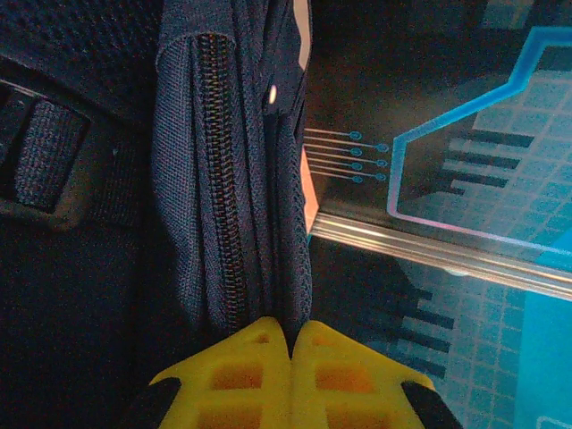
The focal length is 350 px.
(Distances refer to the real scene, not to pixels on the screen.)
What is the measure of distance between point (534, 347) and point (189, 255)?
27.73 inches

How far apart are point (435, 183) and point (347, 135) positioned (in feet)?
0.52

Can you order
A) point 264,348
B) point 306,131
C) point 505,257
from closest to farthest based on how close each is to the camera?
1. point 264,348
2. point 306,131
3. point 505,257

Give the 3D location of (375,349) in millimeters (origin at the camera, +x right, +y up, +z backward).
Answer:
(165, -249, -636)

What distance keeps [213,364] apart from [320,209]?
67.8 centimetres

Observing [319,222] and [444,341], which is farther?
[319,222]

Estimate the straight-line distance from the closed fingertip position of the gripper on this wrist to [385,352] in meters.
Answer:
0.61

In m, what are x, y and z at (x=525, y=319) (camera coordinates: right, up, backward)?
(0.426, -0.187, -0.610)

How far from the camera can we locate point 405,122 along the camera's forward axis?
44.3 cm

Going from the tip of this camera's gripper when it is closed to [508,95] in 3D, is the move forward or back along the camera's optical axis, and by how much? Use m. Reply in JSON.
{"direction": "forward", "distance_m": 0.267}

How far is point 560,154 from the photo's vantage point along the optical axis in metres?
0.40

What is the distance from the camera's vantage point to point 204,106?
0.09 meters

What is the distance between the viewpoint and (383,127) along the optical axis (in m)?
0.46

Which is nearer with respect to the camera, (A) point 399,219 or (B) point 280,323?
(B) point 280,323

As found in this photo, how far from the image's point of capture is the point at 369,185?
1.960ft

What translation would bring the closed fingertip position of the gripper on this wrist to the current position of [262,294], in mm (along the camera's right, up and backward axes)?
(-8, 12, -4)

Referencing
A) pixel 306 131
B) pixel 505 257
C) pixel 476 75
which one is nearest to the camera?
pixel 476 75

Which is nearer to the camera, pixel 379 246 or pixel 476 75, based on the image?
pixel 476 75

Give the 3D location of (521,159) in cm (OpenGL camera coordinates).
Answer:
(29.3, 6.8, -42.8)

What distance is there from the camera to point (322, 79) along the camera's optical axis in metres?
0.43

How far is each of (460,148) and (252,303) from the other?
17.28 inches

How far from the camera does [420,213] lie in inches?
24.22

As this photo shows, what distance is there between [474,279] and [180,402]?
71.5 cm

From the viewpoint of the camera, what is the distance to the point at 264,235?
9.5 cm

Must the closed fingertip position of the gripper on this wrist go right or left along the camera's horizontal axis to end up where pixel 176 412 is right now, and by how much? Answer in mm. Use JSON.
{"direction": "left", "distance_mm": 18}

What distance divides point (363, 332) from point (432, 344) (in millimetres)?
122

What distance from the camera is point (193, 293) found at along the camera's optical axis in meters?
0.10
